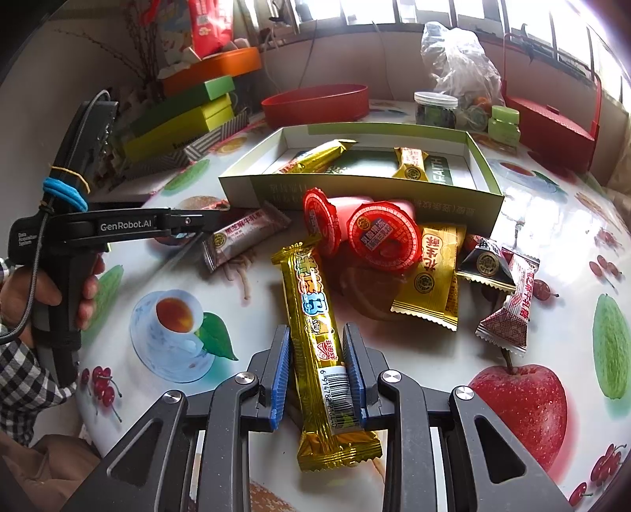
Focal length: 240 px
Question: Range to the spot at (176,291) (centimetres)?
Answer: 17.8 centimetres

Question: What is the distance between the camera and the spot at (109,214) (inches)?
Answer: 3.9 inches

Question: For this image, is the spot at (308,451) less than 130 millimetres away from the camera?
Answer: Yes

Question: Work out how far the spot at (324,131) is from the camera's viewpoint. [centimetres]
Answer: 28.0 centimetres

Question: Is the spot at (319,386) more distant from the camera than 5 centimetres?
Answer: Yes

